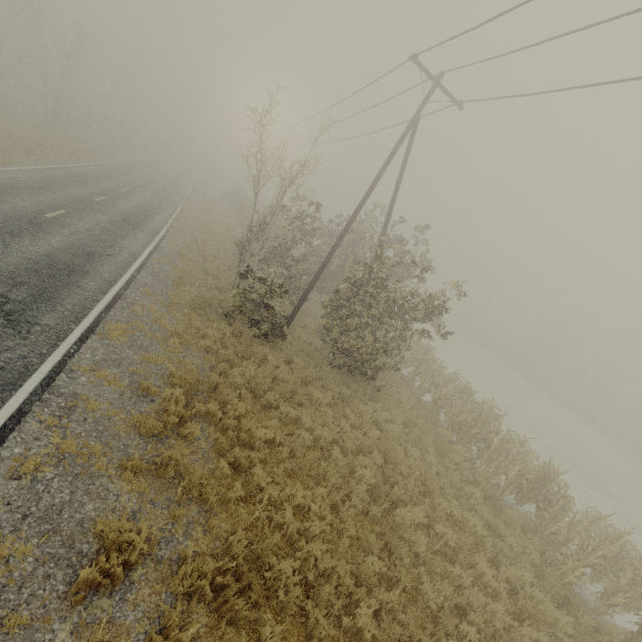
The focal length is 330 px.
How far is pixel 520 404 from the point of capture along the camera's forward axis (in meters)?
28.2

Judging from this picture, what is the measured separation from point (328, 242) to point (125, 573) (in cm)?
2011

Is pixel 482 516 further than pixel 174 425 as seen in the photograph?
Yes

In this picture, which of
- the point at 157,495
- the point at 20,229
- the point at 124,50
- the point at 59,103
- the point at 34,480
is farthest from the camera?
the point at 124,50

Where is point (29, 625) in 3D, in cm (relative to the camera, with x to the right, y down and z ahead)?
(-331, 345, 370)

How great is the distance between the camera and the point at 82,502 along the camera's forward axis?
5.03m

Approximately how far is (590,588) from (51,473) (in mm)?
14551

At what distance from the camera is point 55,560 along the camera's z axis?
4.29 meters

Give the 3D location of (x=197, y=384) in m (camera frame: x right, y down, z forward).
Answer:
(-3.08, 1.58, 8.13)

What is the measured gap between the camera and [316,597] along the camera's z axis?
5475 millimetres

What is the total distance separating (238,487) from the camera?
6.42m

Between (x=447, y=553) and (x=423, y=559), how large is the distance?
3.49 ft

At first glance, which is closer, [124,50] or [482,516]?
[482,516]

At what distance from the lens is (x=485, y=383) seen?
29.0m

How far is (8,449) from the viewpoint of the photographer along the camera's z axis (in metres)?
5.14

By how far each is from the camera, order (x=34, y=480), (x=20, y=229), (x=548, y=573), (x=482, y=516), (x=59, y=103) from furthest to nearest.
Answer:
(x=59, y=103) → (x=20, y=229) → (x=482, y=516) → (x=548, y=573) → (x=34, y=480)

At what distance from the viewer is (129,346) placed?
8876 mm

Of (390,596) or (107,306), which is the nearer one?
(390,596)

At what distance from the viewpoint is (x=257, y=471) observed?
6838mm

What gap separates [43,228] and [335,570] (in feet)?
47.4
